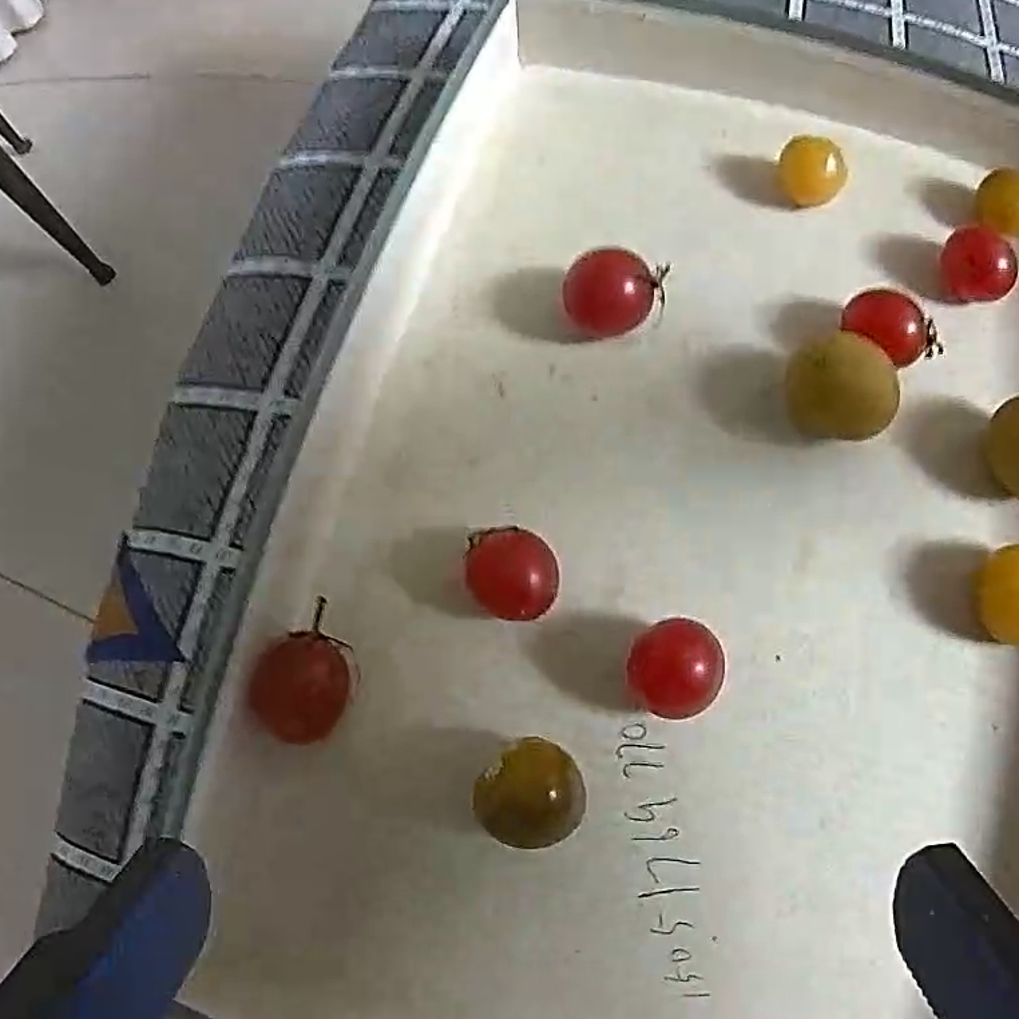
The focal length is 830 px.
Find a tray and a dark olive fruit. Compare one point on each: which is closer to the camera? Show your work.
Tray: pixel (821, 31), depth ≈ 18.8 cm
Dark olive fruit: pixel (530, 796), depth ≈ 16.0 cm
Comparison: 16.0 < 18.8
Closer: dark olive fruit
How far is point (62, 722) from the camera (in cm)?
74.7
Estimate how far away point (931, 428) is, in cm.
19.0
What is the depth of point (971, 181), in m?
0.21
